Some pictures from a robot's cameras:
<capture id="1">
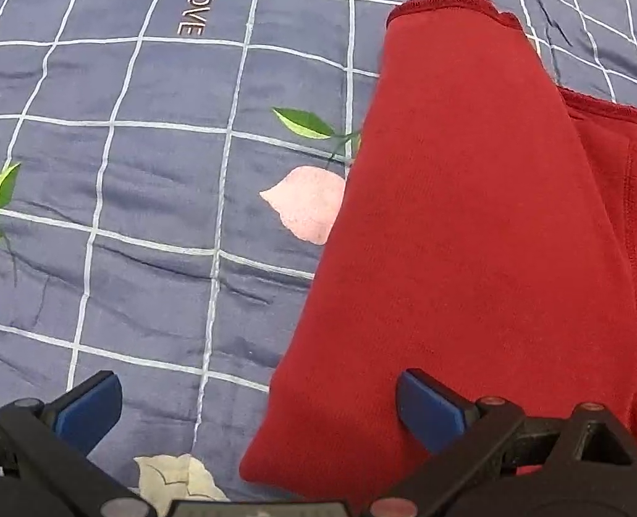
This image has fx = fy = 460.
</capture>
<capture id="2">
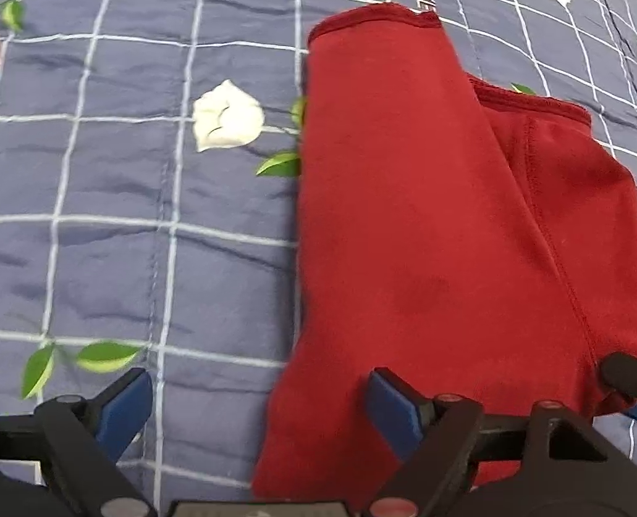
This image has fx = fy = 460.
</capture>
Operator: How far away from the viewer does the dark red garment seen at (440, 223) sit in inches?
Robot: 8.3 inches
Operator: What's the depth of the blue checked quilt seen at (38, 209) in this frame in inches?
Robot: 8.6 inches
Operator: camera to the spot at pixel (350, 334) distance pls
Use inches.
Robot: 7.5 inches
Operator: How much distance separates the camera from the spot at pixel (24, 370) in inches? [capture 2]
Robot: 7.8 inches
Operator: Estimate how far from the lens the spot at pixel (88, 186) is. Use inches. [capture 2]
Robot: 9.0 inches
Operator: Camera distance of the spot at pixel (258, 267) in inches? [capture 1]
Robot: 8.9 inches
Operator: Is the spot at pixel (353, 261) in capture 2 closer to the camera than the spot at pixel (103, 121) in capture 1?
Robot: Yes
